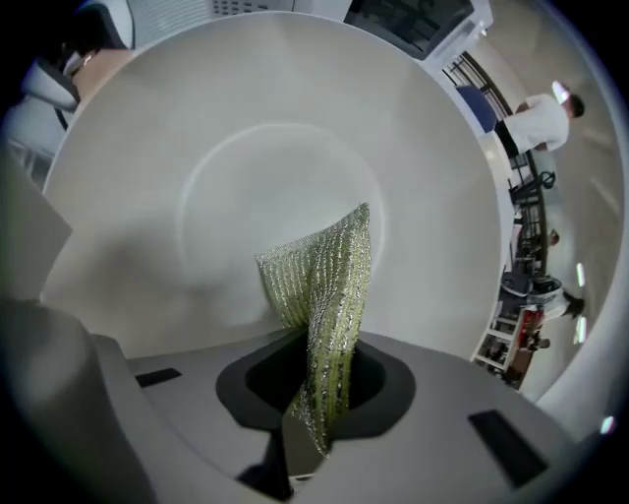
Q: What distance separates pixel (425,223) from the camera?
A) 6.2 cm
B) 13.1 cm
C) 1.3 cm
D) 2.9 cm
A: B
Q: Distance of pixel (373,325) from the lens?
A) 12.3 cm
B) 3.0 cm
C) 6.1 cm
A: A
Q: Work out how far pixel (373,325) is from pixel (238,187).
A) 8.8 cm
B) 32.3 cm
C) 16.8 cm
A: C
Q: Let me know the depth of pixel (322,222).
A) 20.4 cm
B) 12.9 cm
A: B
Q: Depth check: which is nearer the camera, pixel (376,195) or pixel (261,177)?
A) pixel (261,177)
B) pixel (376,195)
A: A
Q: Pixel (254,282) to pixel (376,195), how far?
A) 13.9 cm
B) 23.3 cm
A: A
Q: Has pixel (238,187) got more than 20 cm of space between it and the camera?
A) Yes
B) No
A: B
